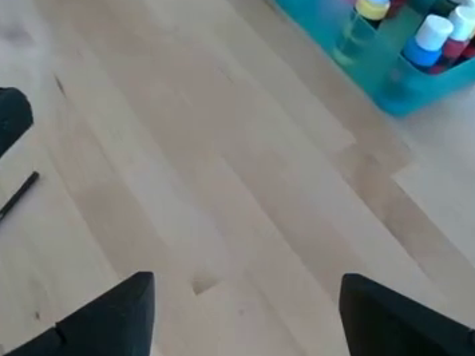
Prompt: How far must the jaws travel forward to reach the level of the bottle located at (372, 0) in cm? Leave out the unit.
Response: 39.8

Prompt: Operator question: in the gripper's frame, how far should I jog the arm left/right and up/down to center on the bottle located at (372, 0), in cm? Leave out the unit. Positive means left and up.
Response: [-15.4, 10.9]

